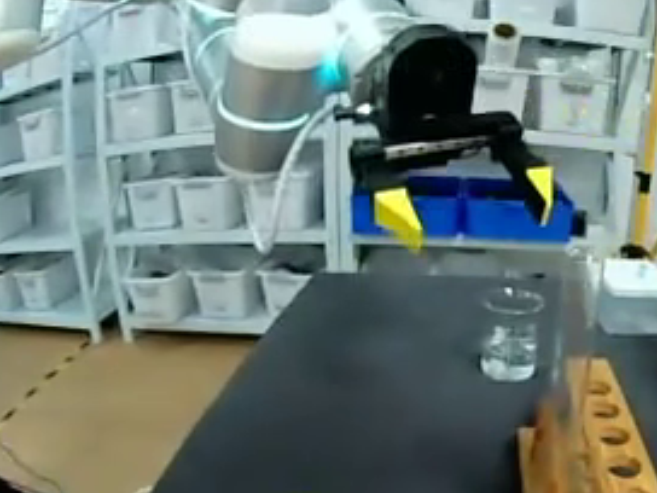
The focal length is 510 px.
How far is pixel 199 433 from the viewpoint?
452 millimetres

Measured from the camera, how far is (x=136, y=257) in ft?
9.089

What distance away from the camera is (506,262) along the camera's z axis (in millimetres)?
2208

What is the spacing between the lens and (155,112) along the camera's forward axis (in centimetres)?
216.2

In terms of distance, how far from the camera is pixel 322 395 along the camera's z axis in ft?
1.645

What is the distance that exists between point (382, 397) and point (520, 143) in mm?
275

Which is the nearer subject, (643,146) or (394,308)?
(394,308)

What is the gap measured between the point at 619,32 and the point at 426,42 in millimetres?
1707

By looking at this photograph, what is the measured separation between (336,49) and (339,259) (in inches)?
63.69

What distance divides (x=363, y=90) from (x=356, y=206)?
1.551 metres

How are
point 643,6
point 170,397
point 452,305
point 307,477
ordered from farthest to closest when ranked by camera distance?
point 170,397 > point 643,6 > point 452,305 > point 307,477

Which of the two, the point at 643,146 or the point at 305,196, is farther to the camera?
the point at 305,196

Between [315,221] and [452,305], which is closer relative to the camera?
[452,305]

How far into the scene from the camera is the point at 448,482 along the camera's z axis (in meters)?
0.356

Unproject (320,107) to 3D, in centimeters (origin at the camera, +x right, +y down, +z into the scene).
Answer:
(-1.5, -14.4, 52.4)

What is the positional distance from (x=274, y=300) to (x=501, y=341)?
1837mm

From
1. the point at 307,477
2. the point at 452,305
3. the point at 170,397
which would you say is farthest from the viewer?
the point at 170,397

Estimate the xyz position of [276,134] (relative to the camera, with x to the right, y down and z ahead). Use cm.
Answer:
(-5.8, -11.5, 51.9)

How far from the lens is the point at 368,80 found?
16.87 inches

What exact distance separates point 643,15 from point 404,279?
158.0 cm

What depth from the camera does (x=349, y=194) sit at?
2.007 meters

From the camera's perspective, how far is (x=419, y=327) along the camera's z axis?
0.640 m

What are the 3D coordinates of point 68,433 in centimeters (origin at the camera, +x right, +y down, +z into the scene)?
(-109.4, 65.4, 176.2)
